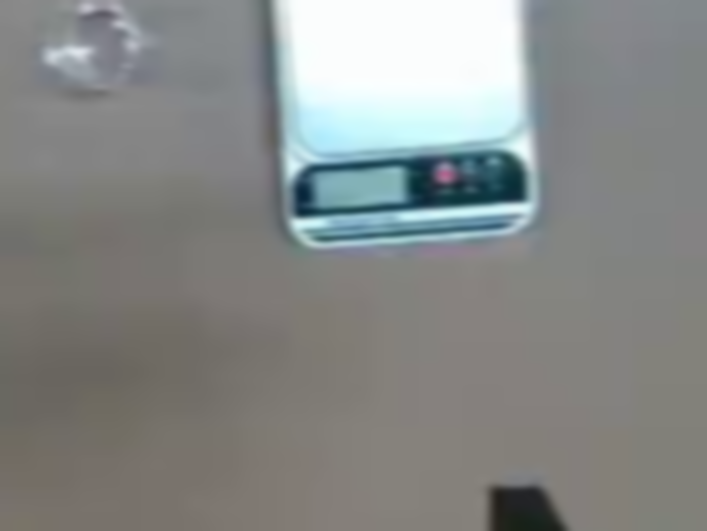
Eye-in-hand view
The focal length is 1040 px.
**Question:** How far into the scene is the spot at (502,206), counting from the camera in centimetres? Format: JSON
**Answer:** {"estimate_cm": 62.2}

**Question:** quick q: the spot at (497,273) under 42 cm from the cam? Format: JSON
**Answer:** {"estimate": false}

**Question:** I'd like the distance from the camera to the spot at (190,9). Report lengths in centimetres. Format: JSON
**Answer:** {"estimate_cm": 59.7}

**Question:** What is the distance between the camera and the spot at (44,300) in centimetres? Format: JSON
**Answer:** {"estimate_cm": 62.5}

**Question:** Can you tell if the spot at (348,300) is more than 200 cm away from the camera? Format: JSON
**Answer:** {"estimate": false}

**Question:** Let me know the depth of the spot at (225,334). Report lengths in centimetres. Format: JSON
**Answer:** {"estimate_cm": 64.0}

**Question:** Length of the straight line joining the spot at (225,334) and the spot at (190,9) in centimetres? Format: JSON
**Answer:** {"estimate_cm": 19.9}

